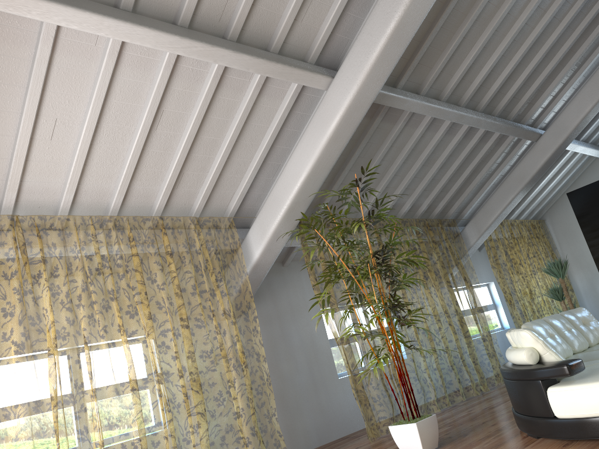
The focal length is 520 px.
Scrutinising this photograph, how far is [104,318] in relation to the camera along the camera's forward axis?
9.71 meters

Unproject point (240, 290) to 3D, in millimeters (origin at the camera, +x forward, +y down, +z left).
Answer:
(10065, 1277, 1152)

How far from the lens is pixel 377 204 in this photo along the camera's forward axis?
462 cm

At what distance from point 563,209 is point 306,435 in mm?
7341

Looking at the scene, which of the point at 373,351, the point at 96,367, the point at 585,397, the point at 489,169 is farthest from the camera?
the point at 96,367

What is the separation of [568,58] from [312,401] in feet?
18.5

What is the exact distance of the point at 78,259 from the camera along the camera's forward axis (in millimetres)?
10533

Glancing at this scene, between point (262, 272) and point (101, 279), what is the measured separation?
6.30 meters

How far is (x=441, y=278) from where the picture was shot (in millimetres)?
11629

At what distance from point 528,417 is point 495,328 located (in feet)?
21.2

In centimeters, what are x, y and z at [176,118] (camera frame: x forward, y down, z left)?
(436, -89, 104)

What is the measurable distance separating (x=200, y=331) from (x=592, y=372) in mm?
7666

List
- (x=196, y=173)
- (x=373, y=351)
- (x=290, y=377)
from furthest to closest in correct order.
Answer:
(x=290, y=377)
(x=196, y=173)
(x=373, y=351)

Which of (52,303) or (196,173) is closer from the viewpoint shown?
(196,173)

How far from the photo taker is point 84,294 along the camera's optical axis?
10.7 m

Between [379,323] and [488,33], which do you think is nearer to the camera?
[379,323]

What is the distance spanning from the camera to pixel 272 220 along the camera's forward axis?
17.0ft

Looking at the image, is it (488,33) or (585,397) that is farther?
(488,33)

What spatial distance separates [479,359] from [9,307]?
996 cm

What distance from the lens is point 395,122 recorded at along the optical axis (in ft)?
19.6

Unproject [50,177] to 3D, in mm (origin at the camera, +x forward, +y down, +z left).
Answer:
(4133, -375, 1988)

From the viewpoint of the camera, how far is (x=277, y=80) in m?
4.64

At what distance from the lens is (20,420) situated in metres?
9.67
